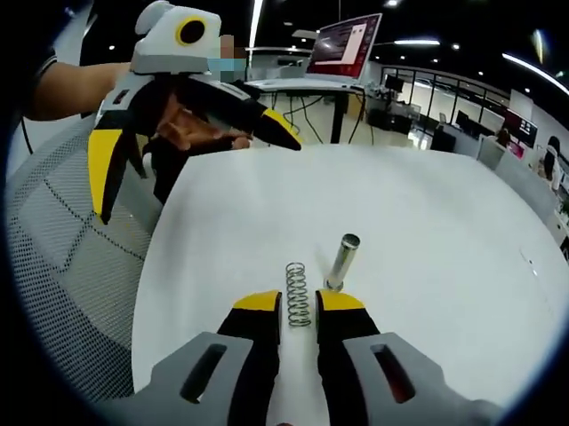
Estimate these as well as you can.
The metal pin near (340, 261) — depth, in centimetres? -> 12
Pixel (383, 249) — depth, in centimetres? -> 18
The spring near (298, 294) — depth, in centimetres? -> 14
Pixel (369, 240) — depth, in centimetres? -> 19
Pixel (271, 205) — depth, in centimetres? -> 23
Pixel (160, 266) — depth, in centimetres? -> 15
